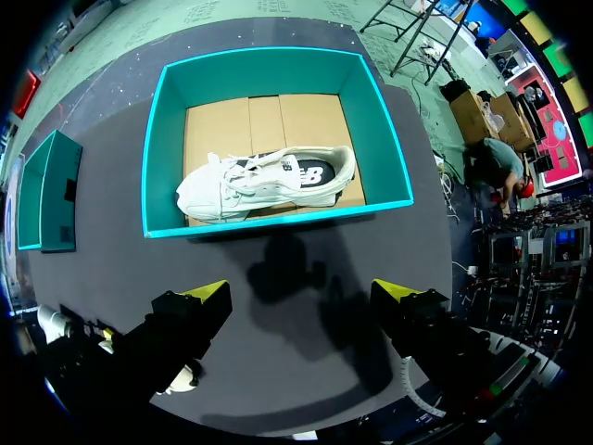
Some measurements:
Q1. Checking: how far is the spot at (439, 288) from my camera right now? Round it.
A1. 16 inches

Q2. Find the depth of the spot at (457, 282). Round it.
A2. 52 inches

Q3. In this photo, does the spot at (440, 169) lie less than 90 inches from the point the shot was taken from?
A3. Yes

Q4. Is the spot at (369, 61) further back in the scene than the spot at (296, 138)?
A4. Yes

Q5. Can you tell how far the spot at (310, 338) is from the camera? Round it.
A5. 13 inches

